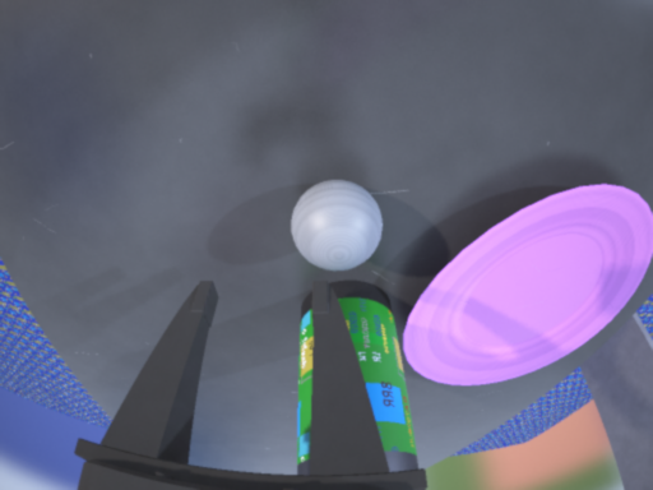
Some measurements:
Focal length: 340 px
Q: What is the true 3D distance from the plate at (532, 287) to the ball at (337, 225)? Reply in plain English.
A: The 3D distance between the plate at (532, 287) and the ball at (337, 225) comes to 17.9 cm.
Q: How far would I have to move to get from the bottle at (376, 369) to pixel (489, 27) in a straight line? Reply in plain English.
A: As the crow flies, the bottle at (376, 369) to pixel (489, 27) is 17.5 cm.
Q: If I'm looking through this camera, how far away is pixel (389, 428)? Reply in plain English.
A: Pixel (389, 428) has a depth from the camera of 14.2 cm.
Q: Which one is closer up, the ball at (337, 225) or pixel (8, 215)? Reply in plain English.
A: Looking at the ball at (337, 225) and pixel (8, 215), the camera sits closer to the ball at (337, 225).
Q: If I'm looking through this camera, how far away is the plate at (532, 287)? Reply in plain English.
A: The estimated depth of the plate at (532, 287) from the camera is 22.1 cm.
